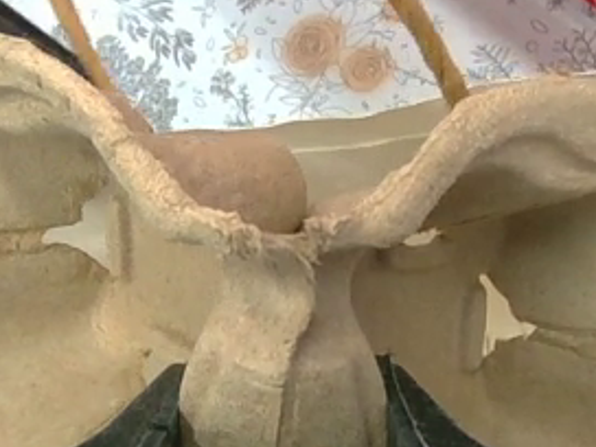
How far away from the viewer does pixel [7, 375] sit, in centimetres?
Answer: Around 16.5 centimetres
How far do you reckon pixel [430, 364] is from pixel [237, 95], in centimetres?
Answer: Around 39.6 centimetres
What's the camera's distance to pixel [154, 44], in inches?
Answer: Around 22.7 inches
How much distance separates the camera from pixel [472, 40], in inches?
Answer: Around 18.4 inches
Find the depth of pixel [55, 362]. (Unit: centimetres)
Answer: Around 16.9 centimetres
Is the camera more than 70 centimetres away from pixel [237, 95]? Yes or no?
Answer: No
